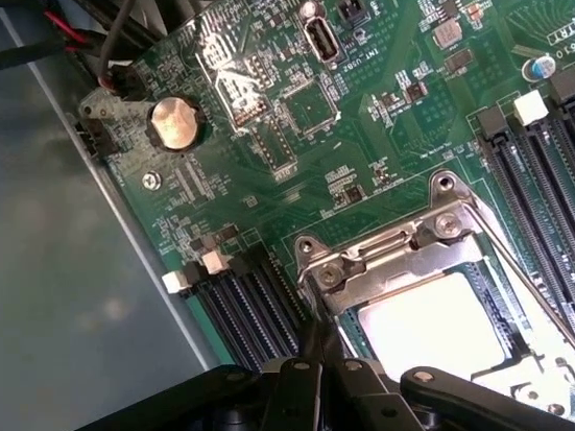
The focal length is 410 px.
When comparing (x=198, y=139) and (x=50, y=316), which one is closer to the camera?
(x=50, y=316)

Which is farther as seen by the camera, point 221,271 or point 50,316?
point 221,271

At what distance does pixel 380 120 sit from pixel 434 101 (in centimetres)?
1.9

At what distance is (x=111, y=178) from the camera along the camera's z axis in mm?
177

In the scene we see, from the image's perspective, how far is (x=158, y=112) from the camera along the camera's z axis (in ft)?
0.522

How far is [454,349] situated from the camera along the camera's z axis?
15.0 cm

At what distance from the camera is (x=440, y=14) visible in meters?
0.130

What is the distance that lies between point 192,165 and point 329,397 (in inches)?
4.03

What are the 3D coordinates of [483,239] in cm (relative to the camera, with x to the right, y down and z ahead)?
(6.8, 0.8, 14.1)

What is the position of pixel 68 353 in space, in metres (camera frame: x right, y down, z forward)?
(-0.069, 0.044, 0.130)

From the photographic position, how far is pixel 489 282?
0.474 feet

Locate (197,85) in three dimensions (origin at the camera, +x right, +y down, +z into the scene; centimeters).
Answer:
(-3.5, -5.1, 15.8)

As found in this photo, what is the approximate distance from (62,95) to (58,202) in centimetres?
5.1

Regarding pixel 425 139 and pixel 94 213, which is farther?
pixel 94 213

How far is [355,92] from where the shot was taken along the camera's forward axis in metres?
0.143

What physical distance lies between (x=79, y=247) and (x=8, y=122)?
0.051 metres

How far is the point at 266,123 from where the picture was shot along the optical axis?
15.5 centimetres

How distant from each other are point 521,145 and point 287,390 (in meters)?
0.104

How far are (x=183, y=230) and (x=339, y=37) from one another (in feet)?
0.325

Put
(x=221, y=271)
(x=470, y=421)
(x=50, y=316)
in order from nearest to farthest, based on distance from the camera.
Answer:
(x=470, y=421) < (x=50, y=316) < (x=221, y=271)

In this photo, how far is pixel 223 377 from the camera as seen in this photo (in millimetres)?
101

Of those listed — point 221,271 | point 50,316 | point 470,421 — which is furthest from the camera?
point 221,271

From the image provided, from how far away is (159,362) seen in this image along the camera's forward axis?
0.161 m
